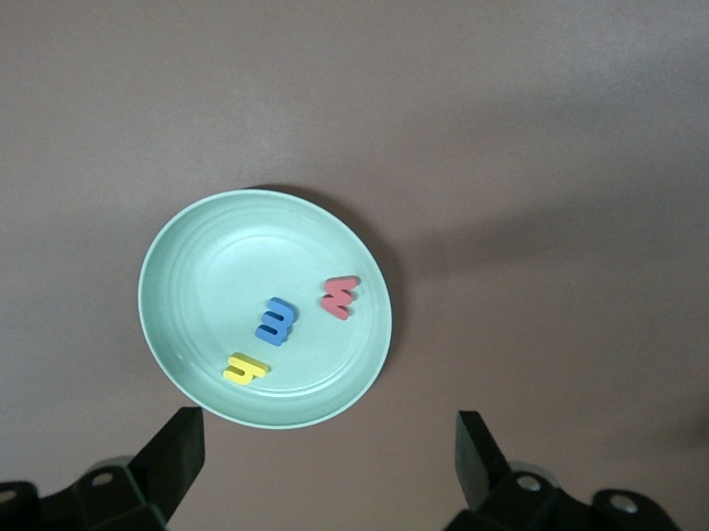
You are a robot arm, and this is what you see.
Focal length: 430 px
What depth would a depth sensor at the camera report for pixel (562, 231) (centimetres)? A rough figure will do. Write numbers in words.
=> thirty-two centimetres
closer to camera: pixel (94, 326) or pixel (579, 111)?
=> pixel (579, 111)
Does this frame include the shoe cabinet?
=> no
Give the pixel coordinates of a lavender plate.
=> lavender plate not found
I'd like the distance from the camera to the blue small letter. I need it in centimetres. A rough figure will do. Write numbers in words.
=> thirty-five centimetres
